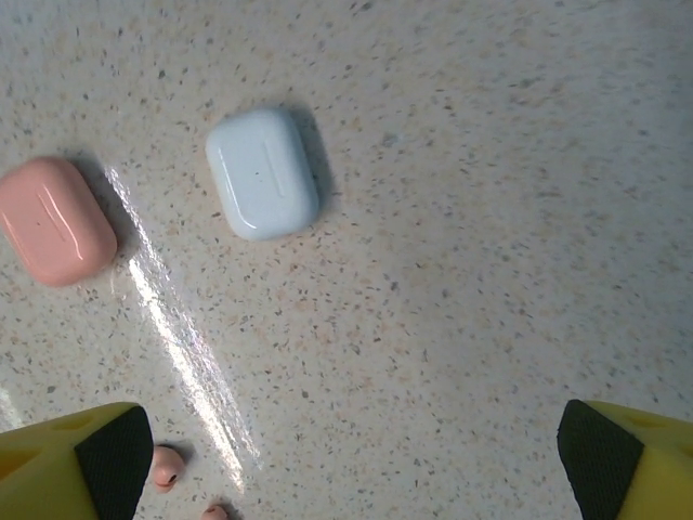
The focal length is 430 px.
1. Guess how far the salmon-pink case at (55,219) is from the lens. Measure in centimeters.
19.5 cm.
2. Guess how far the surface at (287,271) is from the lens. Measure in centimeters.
21.7 cm.
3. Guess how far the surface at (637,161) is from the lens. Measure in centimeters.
20.8 cm.
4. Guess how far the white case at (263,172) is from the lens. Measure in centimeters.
19.1 cm.
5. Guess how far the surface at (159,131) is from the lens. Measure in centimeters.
21.0 cm.
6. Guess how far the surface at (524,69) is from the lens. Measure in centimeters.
20.4 cm.
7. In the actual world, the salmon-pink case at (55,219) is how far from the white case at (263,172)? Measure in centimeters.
10.0 cm.
